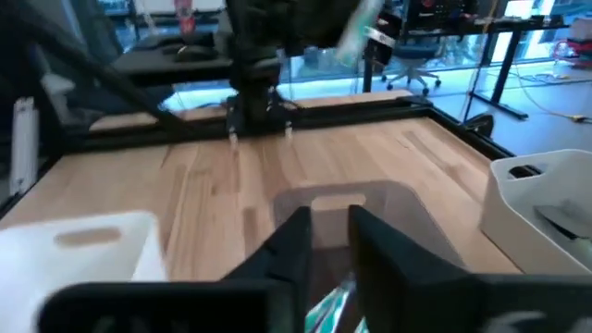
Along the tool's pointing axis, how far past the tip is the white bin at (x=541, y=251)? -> 13.6 cm more.
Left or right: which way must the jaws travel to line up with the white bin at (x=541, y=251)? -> right
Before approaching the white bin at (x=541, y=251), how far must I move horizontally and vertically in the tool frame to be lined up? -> The gripper should go 21.2 cm to the right and 11.4 cm down.
